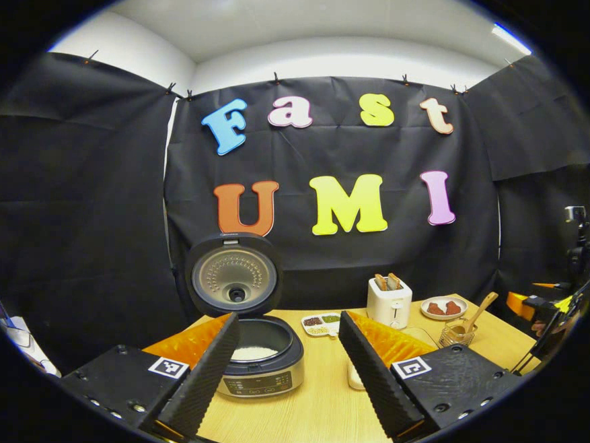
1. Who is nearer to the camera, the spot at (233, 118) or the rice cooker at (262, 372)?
rice cooker at (262, 372)
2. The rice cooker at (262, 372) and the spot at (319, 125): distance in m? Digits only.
1.050
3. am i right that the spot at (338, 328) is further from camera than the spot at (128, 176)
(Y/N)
N
